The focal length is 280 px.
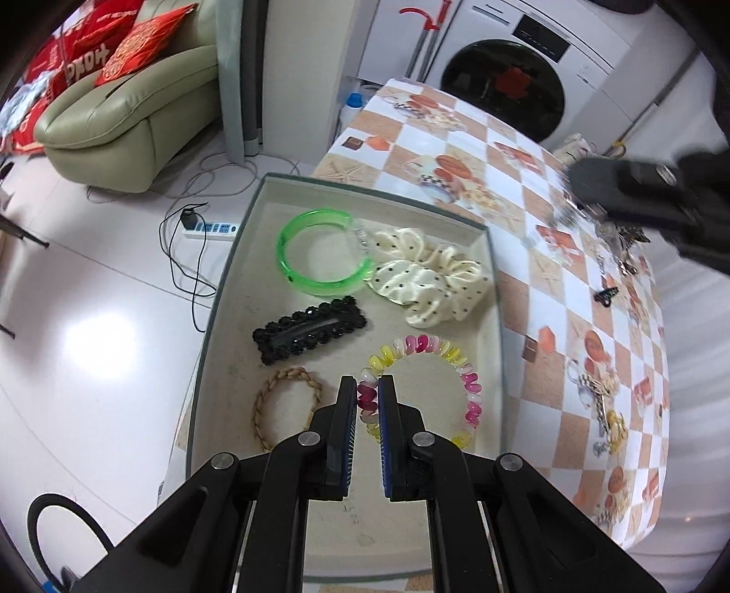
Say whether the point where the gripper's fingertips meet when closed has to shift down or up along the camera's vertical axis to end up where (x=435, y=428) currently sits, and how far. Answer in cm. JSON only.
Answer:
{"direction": "down", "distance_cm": 5.3}

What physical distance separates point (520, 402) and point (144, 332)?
3.010ft

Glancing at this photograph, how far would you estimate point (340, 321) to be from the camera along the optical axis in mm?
202

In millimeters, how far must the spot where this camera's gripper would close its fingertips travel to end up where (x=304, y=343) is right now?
73

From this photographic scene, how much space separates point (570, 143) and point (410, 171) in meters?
0.921

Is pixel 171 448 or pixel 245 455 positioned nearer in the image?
pixel 245 455

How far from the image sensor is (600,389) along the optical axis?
10.09 inches

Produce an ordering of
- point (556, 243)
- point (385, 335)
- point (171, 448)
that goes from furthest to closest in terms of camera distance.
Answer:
point (171, 448) > point (556, 243) > point (385, 335)

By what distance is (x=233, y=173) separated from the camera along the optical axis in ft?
2.955

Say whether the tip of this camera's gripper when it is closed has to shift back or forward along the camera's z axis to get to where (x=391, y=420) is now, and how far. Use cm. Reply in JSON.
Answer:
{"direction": "back", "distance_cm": 4.2}

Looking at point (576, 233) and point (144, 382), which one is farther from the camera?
point (144, 382)

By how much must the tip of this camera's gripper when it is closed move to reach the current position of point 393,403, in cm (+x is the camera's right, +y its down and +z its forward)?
(0.9, -0.1, -3.2)

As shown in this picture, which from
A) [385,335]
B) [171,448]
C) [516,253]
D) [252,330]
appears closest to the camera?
[252,330]

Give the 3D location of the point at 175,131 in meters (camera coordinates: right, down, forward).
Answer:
(-0.607, -0.569, 0.594)

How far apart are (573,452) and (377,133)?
0.449m

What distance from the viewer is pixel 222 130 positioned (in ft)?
3.178

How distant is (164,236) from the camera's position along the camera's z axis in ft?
2.461

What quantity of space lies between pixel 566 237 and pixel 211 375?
0.469 m

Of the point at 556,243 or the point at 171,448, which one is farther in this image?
the point at 171,448

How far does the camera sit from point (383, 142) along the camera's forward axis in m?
0.305

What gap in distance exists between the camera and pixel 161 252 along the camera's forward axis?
28.97 inches

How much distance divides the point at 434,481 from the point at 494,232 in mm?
298

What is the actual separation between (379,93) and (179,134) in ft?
2.381

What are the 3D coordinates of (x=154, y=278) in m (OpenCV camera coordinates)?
(-0.681, -0.106, 0.706)

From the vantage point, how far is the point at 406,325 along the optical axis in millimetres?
220

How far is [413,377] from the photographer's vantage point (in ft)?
0.674

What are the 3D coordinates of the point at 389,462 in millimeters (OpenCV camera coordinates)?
(6, 44, 73)
